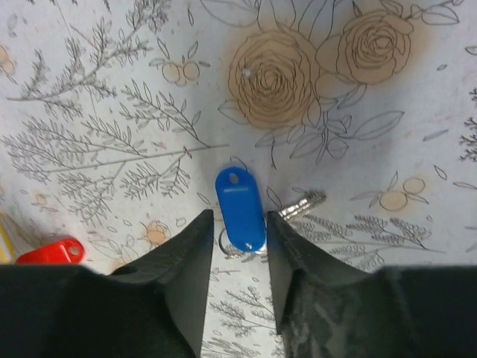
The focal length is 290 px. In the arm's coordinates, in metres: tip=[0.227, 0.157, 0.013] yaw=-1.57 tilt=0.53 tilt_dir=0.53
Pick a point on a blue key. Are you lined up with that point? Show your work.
Blue key: at (235, 186)
Spot straight below the gripper: (242, 214)
Error right in the image ≈ -0.003 m
Error up in the image ≈ 0.016 m
Image right, in the arm's axes = (cos(yaw), sin(yaw)) = (cos(-1.57), sin(-1.57)) = (0.001, -1.000)
Image up, in the arm's axes = (-sin(yaw), cos(yaw)) = (1.000, 0.001)
Move = error right × image right + error up × image up = -0.003 × (0.001, -1.000) + 0.016 × (1.000, 0.001) = (0.016, 0.003) m
Target = tip + move = (0.227, 0.157) + (0.016, 0.003) = (0.243, 0.160) m
Distance to move = √(0.016² + 0.003²) = 0.016 m
Lined up (within 0.02 m)? 0.016 < 0.02, so yes
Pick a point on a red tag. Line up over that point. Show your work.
Red tag: at (67, 250)
Spot straight below the gripper: (242, 214)
Error right in the image ≈ -0.131 m
Error up in the image ≈ -0.051 m
Image right, in the arm's axes = (cos(yaw), sin(yaw)) = (cos(-1.57), sin(-1.57)) = (0.001, -1.000)
Image up, in the arm's axes = (-sin(yaw), cos(yaw)) = (1.000, 0.001)
Move = error right × image right + error up × image up = -0.131 × (0.001, -1.000) + (-0.051) × (1.000, 0.001) = (-0.051, 0.131) m
Target = tip + move = (0.227, 0.157) + (-0.051, 0.131) = (0.176, 0.288) m
Distance to move = √((-0.051)² + 0.131²) = 0.141 m
Lined up before the move (within 0.02 m)? 0.141 ≥ 0.02, so no
